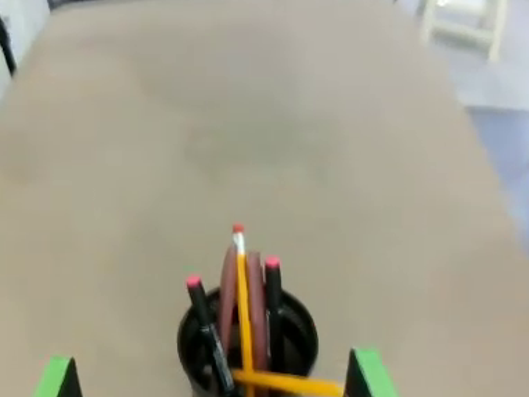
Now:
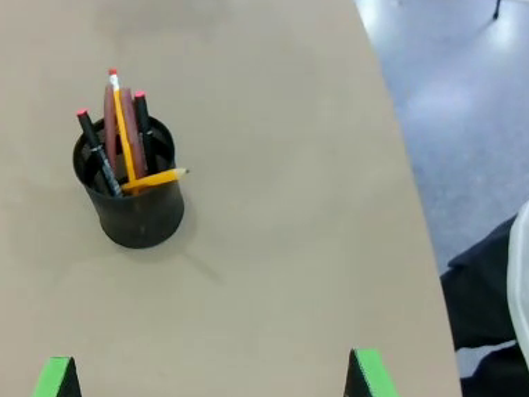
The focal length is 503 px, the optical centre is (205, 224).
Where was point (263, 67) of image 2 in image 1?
[381, 214]
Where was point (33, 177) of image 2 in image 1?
[104, 337]
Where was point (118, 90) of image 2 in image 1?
[243, 254]
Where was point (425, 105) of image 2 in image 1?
hidden
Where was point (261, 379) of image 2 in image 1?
out of view
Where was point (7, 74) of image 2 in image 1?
[74, 198]
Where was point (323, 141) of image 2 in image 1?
[454, 310]
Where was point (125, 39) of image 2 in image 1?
[217, 170]
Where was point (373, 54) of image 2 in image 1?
[497, 200]
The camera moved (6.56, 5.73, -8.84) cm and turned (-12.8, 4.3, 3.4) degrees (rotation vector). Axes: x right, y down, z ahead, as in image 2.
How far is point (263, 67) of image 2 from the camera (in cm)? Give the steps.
Match in image 1: (381, 214)
Lens distortion: too large to triangulate
Depth ≈ 55.9 cm
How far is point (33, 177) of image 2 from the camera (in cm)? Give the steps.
Match in image 1: (104, 337)
Lens distortion: too large to triangulate
Depth ≈ 50.2 cm
